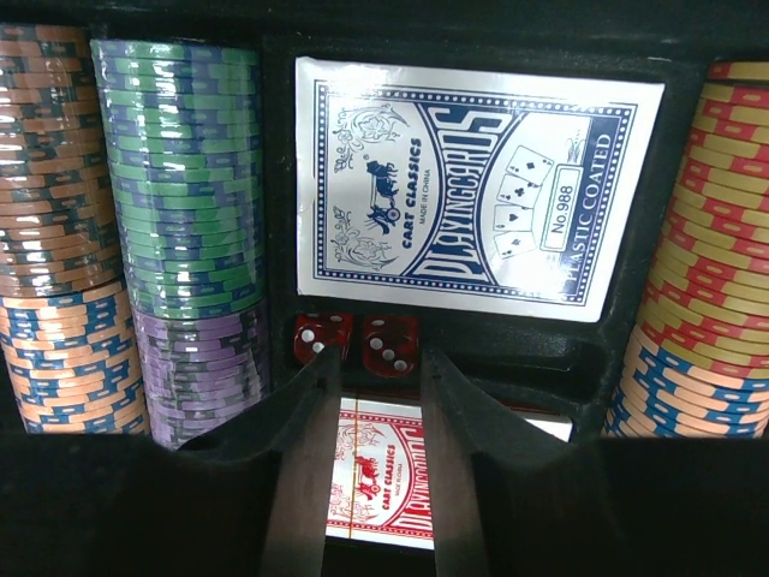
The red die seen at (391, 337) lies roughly 0.7cm from the fingertips.
